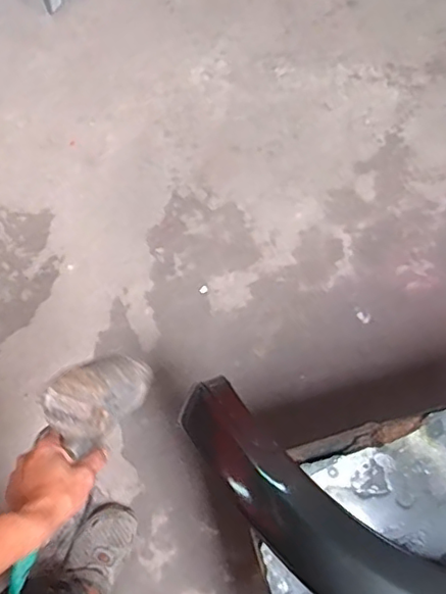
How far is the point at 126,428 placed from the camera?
1253 mm

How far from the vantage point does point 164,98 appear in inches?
56.62

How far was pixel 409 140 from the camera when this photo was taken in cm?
148.4

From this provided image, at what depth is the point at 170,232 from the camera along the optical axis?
4.507 ft

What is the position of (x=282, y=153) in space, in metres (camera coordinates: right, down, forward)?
(0.133, -0.329, 1.441)

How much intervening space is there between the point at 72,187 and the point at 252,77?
0.506 m

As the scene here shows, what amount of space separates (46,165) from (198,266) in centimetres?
41.6

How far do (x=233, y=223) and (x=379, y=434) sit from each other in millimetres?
634

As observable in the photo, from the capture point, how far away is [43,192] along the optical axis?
4.427ft

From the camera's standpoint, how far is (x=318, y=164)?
1444mm

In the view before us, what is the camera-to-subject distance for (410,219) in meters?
1.442

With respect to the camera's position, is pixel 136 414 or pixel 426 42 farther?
pixel 426 42

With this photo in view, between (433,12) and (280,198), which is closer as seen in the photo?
(280,198)

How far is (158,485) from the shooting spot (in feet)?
4.035

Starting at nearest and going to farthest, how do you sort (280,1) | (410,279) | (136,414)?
1. (136,414)
2. (410,279)
3. (280,1)

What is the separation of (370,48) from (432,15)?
173 millimetres

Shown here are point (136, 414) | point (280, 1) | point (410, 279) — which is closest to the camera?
point (136, 414)

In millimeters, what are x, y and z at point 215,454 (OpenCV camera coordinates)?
(-17, 324, 1212)

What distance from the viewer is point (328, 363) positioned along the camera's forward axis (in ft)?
4.341

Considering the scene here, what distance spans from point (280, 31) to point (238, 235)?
1.719ft

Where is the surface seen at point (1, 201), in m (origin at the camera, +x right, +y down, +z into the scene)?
(-0.502, -0.213, 1.340)

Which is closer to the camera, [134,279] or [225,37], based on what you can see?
[134,279]

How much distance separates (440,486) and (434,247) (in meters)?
0.663
